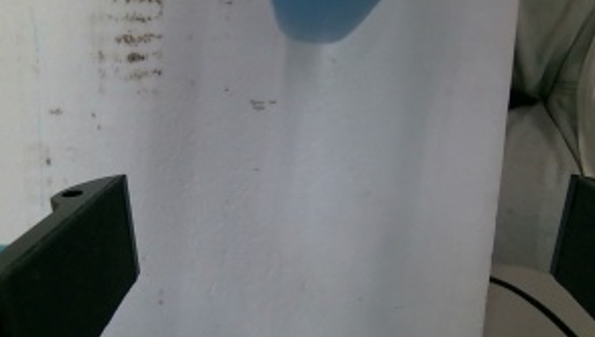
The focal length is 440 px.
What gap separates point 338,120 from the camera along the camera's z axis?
0.285 metres

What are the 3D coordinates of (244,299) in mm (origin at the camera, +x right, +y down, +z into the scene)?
(-35, 88, 294)

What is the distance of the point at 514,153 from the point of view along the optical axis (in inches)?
16.85

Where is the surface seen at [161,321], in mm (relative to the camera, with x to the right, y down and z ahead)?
(-91, 103, 294)

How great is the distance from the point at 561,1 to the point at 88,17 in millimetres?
390

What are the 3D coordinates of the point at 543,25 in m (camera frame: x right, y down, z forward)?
(0.230, -0.134, 0.410)

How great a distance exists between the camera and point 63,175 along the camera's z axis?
0.927 ft

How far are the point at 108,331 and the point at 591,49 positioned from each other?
1.485ft

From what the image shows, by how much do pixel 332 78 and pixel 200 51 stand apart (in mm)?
84

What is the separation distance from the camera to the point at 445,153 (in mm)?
289

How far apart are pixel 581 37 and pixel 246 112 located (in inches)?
13.01

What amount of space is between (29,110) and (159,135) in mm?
81

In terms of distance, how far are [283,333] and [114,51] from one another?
0.699 feet

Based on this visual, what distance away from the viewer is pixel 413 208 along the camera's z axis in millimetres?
291

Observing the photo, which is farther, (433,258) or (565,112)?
(565,112)

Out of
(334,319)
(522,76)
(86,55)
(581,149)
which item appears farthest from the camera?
(522,76)

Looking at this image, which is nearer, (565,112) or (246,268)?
(246,268)

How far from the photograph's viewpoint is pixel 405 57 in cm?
28.2

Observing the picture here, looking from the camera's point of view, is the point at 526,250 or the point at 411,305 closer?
the point at 411,305

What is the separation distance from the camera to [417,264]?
295 millimetres

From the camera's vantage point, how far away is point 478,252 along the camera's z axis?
0.969 ft

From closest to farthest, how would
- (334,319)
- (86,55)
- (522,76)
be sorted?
(86,55), (334,319), (522,76)

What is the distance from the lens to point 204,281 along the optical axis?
0.292 metres
